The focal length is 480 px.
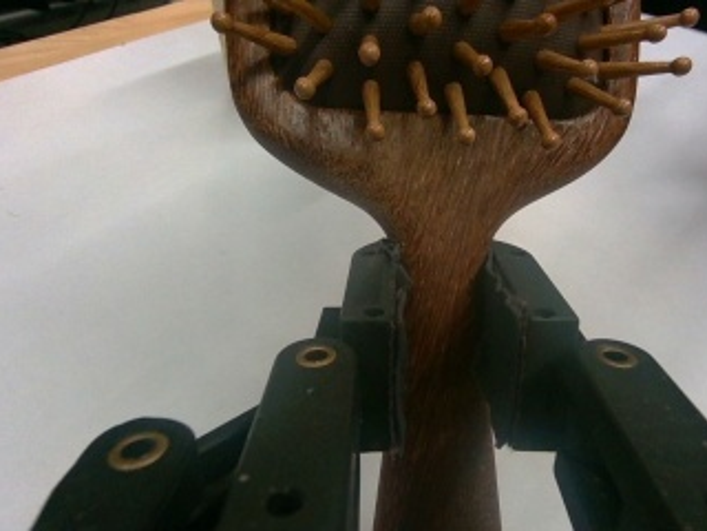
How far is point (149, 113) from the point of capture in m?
0.310

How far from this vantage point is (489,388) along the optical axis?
0.081 meters

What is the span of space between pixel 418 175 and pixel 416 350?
0.032 m

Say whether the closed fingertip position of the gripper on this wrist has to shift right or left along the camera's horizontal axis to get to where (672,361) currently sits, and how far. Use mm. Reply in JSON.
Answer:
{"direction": "right", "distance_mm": 115}

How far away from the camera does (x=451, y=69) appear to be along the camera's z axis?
79mm

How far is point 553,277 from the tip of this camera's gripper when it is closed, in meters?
0.134

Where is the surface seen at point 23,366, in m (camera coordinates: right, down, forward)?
(-0.124, 0.038, 0.190)

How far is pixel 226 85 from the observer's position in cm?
33.6

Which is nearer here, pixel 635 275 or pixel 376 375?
pixel 376 375

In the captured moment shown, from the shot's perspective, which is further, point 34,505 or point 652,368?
point 34,505

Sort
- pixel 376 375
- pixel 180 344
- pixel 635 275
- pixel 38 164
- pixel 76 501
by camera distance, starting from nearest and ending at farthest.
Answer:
pixel 76 501 < pixel 376 375 < pixel 180 344 < pixel 635 275 < pixel 38 164

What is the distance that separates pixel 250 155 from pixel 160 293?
0.104m

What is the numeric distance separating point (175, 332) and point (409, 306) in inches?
5.58

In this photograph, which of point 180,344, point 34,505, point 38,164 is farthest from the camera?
point 38,164

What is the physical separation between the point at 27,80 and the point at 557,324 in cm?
38.6

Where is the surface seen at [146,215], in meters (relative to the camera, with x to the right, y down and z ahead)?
(-0.102, -0.025, 0.248)

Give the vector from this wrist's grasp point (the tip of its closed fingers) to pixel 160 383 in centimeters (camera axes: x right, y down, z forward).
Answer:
(-9.1, 3.7, 7.3)

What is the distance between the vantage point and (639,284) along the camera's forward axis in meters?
0.219

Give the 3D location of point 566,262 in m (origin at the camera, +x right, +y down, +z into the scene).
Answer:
(0.105, -0.002, 0.228)

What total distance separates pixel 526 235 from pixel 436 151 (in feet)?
0.579

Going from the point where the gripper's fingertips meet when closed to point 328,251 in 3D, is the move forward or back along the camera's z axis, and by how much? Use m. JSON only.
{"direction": "forward", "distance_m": 0.120}

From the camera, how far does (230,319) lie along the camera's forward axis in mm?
205

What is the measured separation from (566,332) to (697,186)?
27.2 centimetres

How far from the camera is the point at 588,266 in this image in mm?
226

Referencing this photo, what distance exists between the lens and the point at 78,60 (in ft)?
1.169

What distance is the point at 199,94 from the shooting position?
32.8 cm

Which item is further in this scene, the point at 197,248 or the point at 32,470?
the point at 197,248
